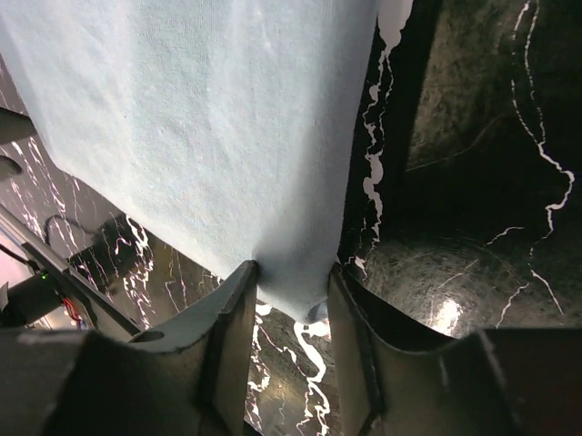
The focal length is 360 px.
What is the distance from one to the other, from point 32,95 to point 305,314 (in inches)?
8.98

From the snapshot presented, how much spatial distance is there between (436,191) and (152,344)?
0.097 meters

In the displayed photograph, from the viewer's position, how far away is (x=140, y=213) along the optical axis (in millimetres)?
197

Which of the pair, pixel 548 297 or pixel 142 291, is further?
pixel 142 291

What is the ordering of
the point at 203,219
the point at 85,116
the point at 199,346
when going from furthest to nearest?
the point at 85,116 > the point at 203,219 > the point at 199,346

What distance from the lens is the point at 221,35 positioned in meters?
0.120

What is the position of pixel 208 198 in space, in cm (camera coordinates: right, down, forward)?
(-3.8, -1.0, 15.7)

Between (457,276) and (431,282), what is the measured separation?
0.011 m

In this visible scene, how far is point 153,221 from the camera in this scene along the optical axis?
19.2cm

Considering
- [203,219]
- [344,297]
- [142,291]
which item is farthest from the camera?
[142,291]

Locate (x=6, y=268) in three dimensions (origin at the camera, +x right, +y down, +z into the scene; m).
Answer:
(-0.641, 0.104, 0.784)

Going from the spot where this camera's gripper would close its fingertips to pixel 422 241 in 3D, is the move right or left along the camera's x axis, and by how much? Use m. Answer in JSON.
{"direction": "right", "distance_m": 0.049}

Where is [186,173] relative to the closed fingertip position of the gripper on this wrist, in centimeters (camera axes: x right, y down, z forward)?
(-4.6, -4.1, 1.0)

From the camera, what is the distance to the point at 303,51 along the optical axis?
0.102 m

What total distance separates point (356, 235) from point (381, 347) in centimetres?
8.8

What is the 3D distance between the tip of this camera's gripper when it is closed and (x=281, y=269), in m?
0.005

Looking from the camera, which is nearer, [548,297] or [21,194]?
[548,297]

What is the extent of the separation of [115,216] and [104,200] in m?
0.016

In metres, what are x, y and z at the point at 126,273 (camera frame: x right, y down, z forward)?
(-0.168, 0.052, 0.355)

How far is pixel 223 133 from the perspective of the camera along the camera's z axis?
0.137m

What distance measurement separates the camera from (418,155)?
0.117m

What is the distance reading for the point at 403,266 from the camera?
0.465 feet

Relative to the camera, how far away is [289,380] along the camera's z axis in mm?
247

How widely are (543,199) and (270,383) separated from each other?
9.09 inches

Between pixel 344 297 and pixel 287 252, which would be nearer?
pixel 344 297

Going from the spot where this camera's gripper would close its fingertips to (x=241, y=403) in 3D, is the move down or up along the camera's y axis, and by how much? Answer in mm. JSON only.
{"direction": "down", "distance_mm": 37}

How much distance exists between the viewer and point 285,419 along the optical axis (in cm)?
28.6
